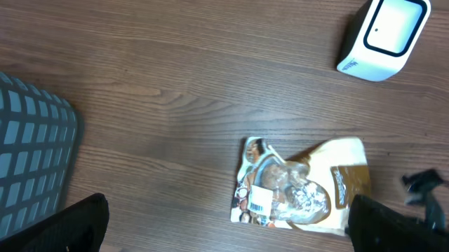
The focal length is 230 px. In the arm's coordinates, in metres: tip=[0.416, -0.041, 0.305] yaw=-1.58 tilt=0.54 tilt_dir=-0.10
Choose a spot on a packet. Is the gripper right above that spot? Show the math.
Packet: at (295, 194)
Where the gripper would land: (216, 159)
Offset right in the image ≈ 0.140 m
Offset up in the image ≈ -0.060 m
Image right, in the arm's axes = (cos(yaw), sin(yaw)) = (cos(-1.58), sin(-1.58)) = (-0.009, -1.000)
Image up, in the arm's axes = (-sin(yaw), cos(yaw)) = (1.000, -0.009)
Move = offset right × image right + offset up × image up = 0.140 × (-0.009, -1.000) + (-0.060) × (1.000, -0.009) = (-0.061, -0.139) m
Goal = tip + move = (0.416, -0.041) + (-0.061, -0.139) = (0.355, -0.180) m
Distance to move = √((-0.061)² + (-0.139)²) = 0.152 m
Lined up (within 0.02 m)? 0.152 ≥ 0.02, so no
